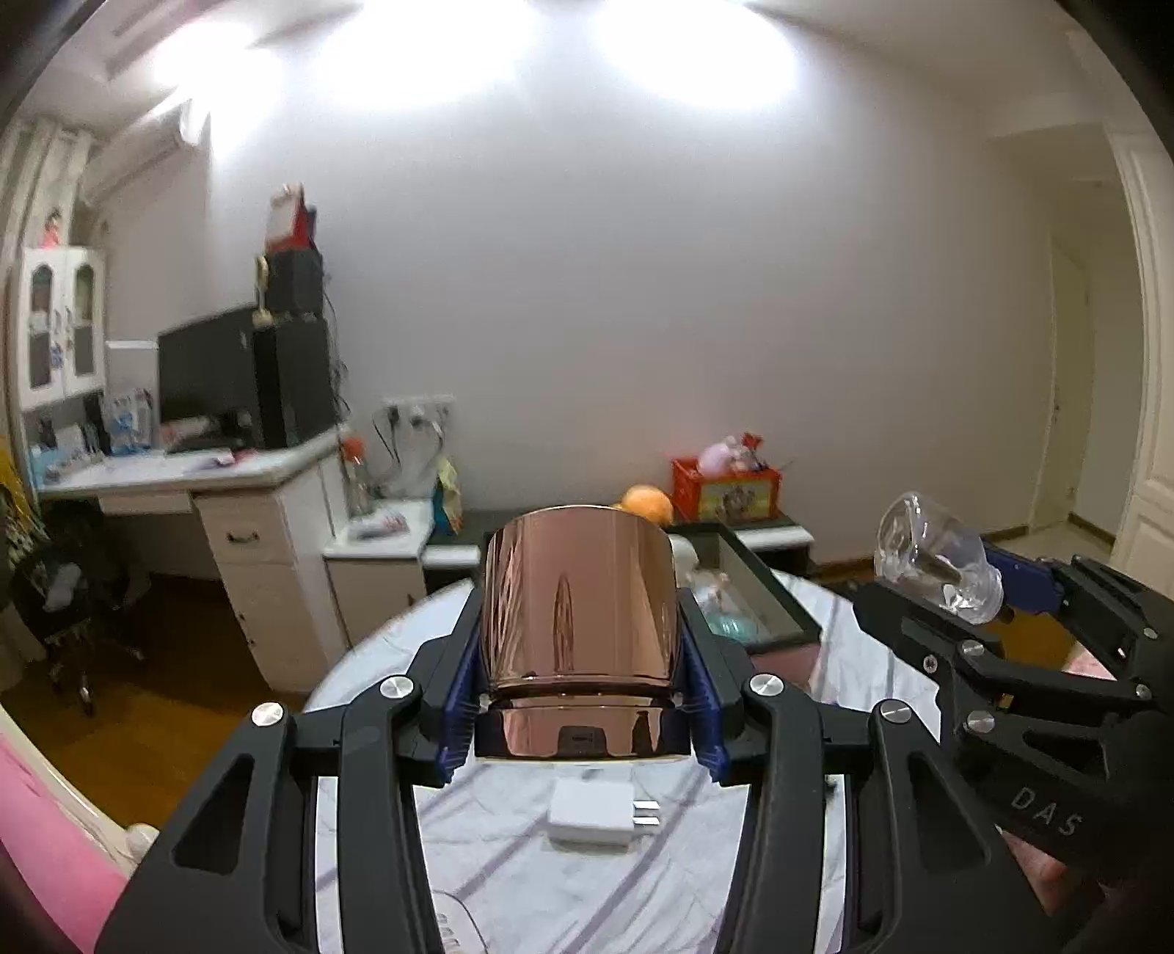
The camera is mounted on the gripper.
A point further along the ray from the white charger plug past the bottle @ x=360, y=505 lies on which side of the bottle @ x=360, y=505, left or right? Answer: left
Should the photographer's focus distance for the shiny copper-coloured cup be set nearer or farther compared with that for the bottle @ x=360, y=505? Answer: nearer
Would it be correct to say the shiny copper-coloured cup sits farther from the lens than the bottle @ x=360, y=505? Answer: no
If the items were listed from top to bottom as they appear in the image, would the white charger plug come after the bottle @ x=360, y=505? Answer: yes
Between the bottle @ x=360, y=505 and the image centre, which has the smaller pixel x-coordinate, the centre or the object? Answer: the object
